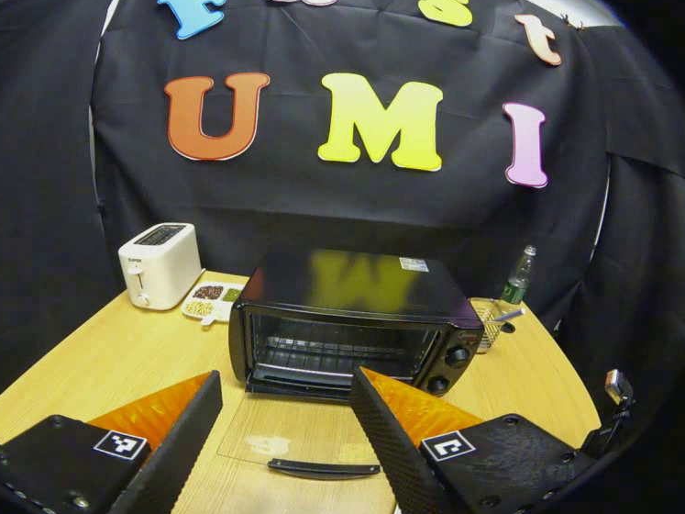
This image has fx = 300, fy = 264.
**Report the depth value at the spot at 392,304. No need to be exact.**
It's roughly 0.36 meters from the lens.

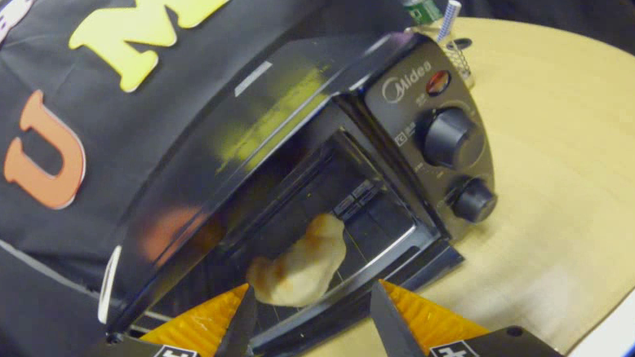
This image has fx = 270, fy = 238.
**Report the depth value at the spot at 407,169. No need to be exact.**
It's roughly 0.14 meters from the lens.

